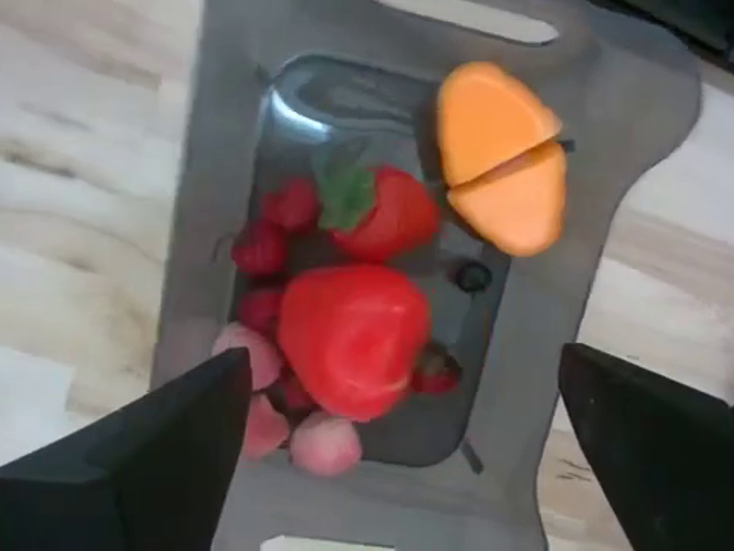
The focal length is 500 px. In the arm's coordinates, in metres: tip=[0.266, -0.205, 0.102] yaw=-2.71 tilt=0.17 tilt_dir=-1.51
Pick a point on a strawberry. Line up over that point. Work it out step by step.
Strawberry: pixel (373, 207)
Going straight down, the gripper lands at: (381, 301)
Gap right in the image ≈ -0.001 m
Gap up in the image ≈ 0.029 m
Image right, in the arm's axes = (cos(yaw), sin(yaw)) = (cos(-2.71), sin(-2.71)) = (-0.908, -0.418)
Image up, in the arm's axes = (-sin(yaw), cos(yaw)) = (0.418, -0.908)
Move = gap right * image right + gap up * image up = -0.001 * (-0.908, -0.418) + 0.029 * (0.418, -0.908) = (0.013, -0.026) m
Goal = tip + move = (0.266, -0.205) + (0.013, -0.026) = (0.279, -0.231) m
Length of the move = sqrt(0.013^2 + (-0.026)^2) = 0.029 m
Lined up before the move (within 0.02 m)? 0.029 >= 0.02, so no
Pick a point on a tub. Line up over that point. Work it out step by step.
Tub: pixel (213, 230)
Going straight down, the gripper lands at: (381, 301)
Gap right in the image ≈ -0.067 m
Gap up in the image ≈ 0.018 m
Image right, in the arm's axes = (cos(yaw), sin(yaw)) = (cos(-2.71), sin(-2.71)) = (-0.908, -0.418)
Image up, in the arm's axes = (-sin(yaw), cos(yaw)) = (0.418, -0.908)
Move = gap right * image right + gap up * image up = -0.067 * (-0.908, -0.418) + 0.018 * (0.418, -0.908) = (0.068, 0.012) m
Goal = tip + move = (0.266, -0.205) + (0.068, 0.012) = (0.334, -0.193) m
Length of the move = sqrt(0.068^2 + 0.012^2) = 0.069 m
Lined up before the move (within 0.02 m)? 0.069 >= 0.02, so no
